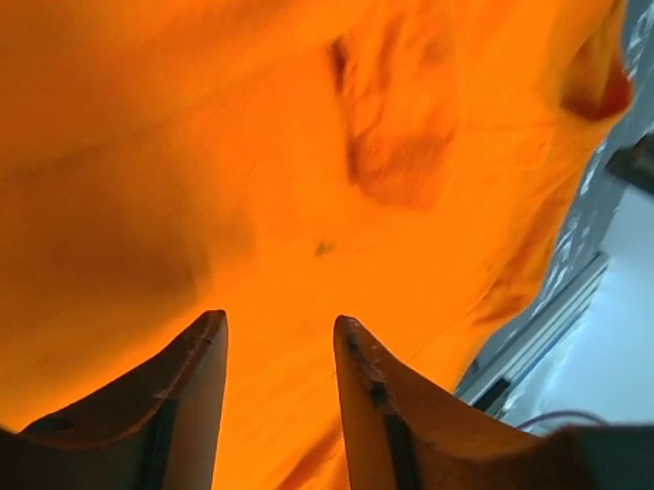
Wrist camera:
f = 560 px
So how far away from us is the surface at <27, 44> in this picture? From the lens, the surface at <27, 44> is about 91 millimetres away.
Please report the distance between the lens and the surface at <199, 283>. The depth of the surface at <199, 283> is 152 millimetres.
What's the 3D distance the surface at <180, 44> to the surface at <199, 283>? A string stretched from the surface at <180, 44> to the surface at <199, 283> would measure 66 millimetres.
